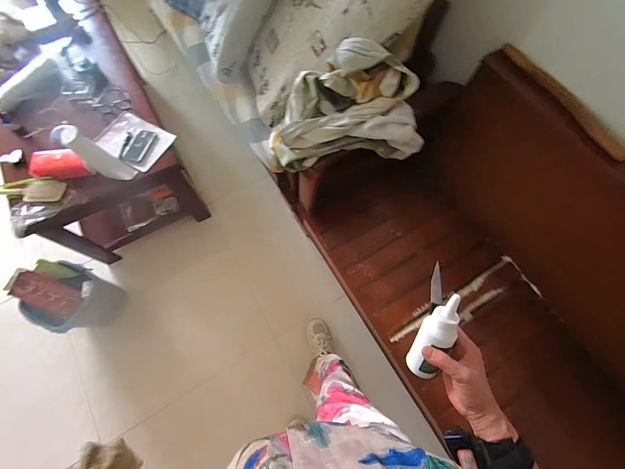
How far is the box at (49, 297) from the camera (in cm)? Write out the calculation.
Edges: (11, 279), (78, 308)
Actual size ≈ 27.8 cm
Size in the image = √((78 - 11)² + (308 - 279)²) = 73 px
Focal length ≈ 280 px
Distance from the camera = focal length · actual size / size in the image = 280 · 27.8 / 73 = 106.6 cm
